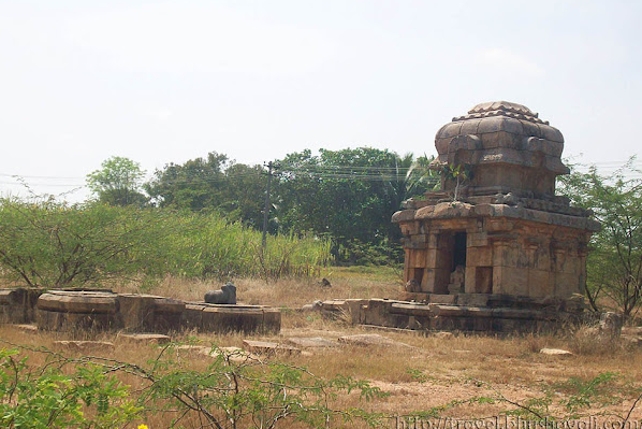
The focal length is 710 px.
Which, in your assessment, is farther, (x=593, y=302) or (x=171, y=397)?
(x=593, y=302)

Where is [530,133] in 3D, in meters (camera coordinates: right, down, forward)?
(4.19, -1.61, 14.22)

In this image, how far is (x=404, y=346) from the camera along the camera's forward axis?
10255mm

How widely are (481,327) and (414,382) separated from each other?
5.17 meters

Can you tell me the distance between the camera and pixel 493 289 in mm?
12981

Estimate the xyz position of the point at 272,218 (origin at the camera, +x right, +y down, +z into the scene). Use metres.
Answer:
(-2.95, 0.26, 42.78)

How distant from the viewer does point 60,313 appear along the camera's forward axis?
30.6 ft

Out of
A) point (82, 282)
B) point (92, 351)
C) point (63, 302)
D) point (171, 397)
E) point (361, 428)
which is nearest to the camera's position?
point (171, 397)

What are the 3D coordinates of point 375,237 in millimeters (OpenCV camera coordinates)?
(2909, 1211, 38128)

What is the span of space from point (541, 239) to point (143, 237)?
24.5ft

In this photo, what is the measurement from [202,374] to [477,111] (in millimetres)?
12002

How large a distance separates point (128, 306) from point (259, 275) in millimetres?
13208

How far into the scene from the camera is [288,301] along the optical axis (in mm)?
18084

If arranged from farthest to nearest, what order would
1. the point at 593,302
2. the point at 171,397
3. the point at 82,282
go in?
the point at 593,302 → the point at 82,282 → the point at 171,397

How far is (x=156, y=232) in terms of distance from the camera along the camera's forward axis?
13184 mm

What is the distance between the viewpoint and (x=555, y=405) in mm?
6747

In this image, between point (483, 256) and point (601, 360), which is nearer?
point (601, 360)

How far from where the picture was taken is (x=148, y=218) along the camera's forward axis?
545 inches

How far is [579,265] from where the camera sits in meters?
14.2

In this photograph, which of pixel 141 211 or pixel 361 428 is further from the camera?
pixel 141 211

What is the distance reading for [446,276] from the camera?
47.6 ft

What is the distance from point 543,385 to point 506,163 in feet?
23.0

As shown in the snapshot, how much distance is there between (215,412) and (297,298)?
13.6 m
